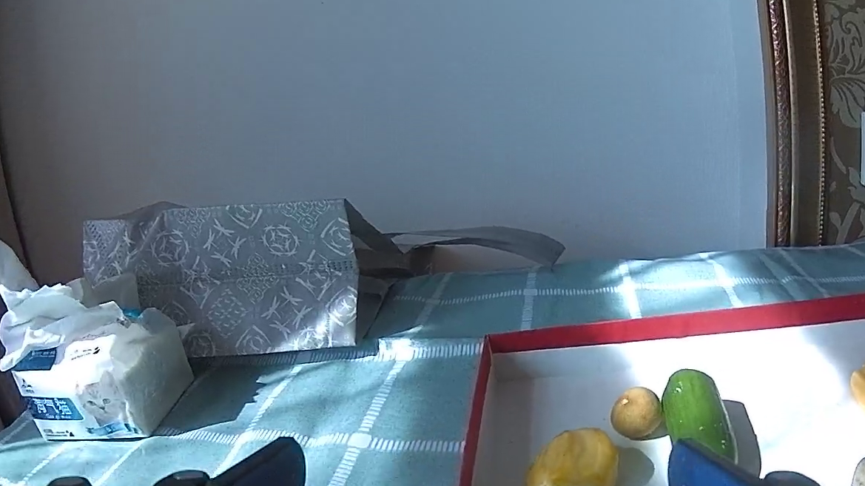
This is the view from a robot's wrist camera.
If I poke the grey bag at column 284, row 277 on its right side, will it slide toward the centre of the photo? no
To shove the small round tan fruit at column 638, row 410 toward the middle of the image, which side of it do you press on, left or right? right
